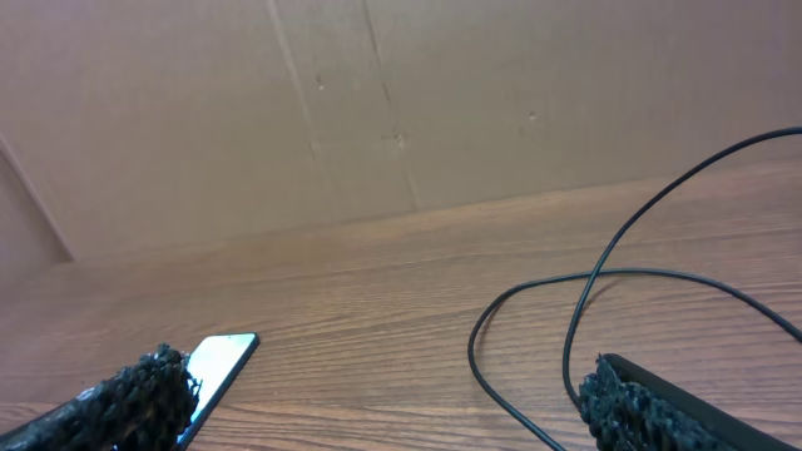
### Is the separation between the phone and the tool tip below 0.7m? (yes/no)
Yes

